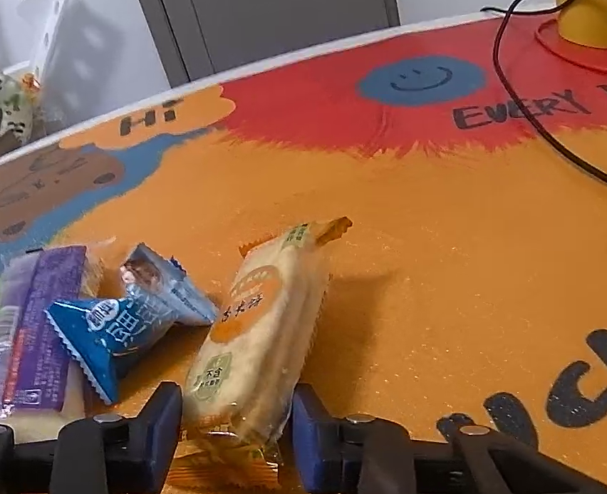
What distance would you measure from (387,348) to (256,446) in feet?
0.26

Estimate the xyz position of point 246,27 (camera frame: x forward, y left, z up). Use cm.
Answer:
(171.6, 17.8, 75.4)

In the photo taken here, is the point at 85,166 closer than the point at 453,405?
No

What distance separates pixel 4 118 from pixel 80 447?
1.62 metres

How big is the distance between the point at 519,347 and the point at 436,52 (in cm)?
29.5

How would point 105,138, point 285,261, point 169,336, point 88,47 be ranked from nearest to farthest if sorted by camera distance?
point 285,261
point 169,336
point 105,138
point 88,47

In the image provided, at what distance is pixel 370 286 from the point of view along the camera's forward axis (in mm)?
215

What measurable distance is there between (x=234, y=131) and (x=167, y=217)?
9.7 cm

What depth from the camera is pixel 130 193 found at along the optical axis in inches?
12.59

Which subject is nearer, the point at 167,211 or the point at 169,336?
the point at 169,336

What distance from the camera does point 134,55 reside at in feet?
5.51

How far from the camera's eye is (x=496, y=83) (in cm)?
33.8

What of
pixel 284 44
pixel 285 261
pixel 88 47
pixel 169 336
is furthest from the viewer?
pixel 284 44

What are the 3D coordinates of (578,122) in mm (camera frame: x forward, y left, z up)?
(282, -166, 74)

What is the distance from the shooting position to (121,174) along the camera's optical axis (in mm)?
345

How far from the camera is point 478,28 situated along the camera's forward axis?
430 mm

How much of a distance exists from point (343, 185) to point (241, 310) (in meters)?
0.14

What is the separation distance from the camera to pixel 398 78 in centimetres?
37.2

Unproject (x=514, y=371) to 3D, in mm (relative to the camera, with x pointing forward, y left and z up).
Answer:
(168, -73, -41)

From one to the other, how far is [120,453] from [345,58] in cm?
39.5

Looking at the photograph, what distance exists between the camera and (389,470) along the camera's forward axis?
8.0 centimetres

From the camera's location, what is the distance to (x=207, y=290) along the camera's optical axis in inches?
9.17

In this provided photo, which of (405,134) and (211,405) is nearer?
(211,405)
